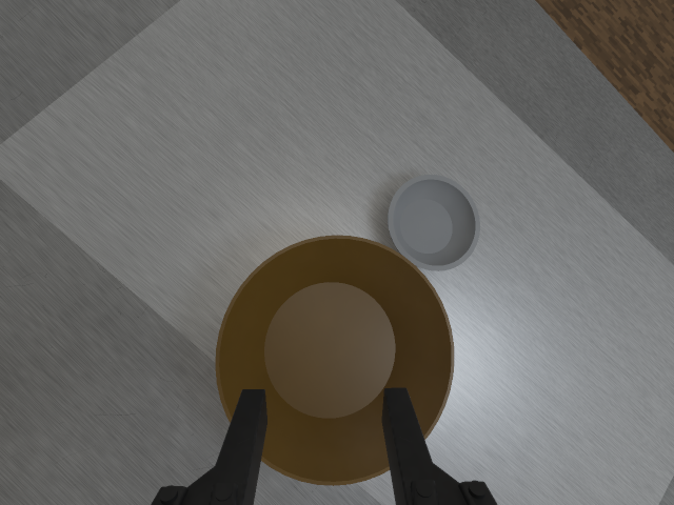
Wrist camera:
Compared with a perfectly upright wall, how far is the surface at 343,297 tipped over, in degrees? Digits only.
90
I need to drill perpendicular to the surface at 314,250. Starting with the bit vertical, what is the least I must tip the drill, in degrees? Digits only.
55
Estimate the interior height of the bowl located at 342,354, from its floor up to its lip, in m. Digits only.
0.042
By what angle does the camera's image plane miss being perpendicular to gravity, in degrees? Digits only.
13
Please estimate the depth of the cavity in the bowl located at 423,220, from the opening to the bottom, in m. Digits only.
0.018
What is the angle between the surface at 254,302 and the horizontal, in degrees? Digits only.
53
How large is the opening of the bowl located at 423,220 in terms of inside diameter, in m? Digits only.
0.078
